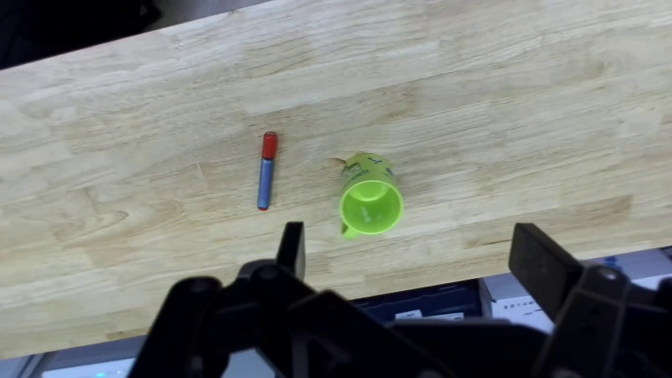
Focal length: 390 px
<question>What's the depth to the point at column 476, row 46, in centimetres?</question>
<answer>51.2 cm.</answer>
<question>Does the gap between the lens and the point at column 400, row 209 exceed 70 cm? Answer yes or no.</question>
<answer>No.</answer>
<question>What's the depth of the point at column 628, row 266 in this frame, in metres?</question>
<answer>0.918 m.</answer>
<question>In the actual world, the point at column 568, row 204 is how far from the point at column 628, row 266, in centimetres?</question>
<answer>46.0 cm.</answer>
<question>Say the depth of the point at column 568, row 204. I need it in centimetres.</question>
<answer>62.5 cm.</answer>
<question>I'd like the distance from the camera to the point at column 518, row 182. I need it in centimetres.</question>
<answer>60.5 cm.</answer>
